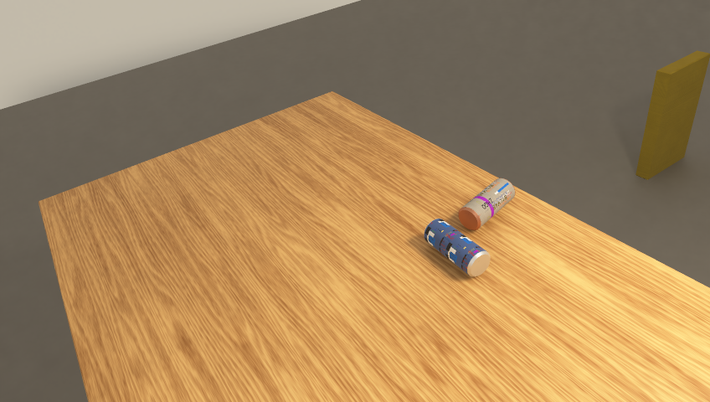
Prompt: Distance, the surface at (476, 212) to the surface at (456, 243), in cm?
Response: 10

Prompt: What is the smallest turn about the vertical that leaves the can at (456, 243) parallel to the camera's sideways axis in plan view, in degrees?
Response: 59

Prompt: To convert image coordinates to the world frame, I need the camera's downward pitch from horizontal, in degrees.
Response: 34

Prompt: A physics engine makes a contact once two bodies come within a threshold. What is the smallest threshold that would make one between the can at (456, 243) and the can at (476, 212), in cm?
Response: 4

